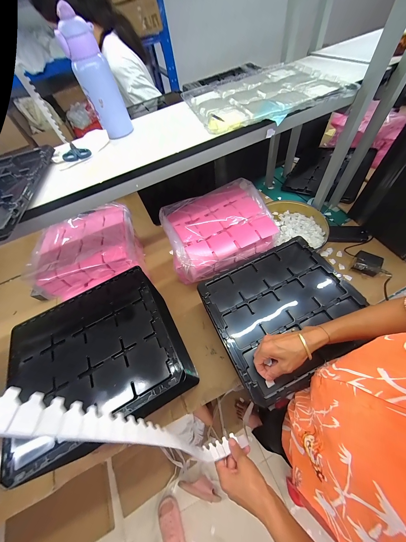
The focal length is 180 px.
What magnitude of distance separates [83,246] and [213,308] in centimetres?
50.8

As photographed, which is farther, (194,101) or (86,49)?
(194,101)

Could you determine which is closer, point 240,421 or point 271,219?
point 271,219

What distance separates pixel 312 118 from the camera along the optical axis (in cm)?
49.0

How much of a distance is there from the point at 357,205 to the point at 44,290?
4.214 ft

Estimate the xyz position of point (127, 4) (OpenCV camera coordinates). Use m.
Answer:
(-0.450, -1.589, 1.098)

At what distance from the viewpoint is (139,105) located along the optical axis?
2.760ft

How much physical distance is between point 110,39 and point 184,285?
106.0cm

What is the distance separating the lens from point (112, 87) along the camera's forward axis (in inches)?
17.45

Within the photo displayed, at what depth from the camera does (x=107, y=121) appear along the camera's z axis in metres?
0.479

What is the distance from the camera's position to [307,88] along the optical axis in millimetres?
473

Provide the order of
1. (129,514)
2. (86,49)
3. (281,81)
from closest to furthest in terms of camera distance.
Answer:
1. (86,49)
2. (281,81)
3. (129,514)

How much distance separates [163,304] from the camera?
2.287ft

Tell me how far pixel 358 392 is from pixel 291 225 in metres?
0.711

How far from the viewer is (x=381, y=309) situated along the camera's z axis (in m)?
0.348

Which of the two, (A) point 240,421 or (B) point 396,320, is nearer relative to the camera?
(B) point 396,320

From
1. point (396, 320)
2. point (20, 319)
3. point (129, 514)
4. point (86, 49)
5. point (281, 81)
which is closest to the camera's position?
point (396, 320)

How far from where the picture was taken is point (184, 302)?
2.310 ft

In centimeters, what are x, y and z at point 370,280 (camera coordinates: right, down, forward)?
(59.3, 3.4, 65.2)

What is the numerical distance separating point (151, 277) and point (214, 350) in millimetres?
379

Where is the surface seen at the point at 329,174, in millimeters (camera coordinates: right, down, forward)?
(552, -422, 807)

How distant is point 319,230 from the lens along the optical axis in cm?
78.8

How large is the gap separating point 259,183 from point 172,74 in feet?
4.452
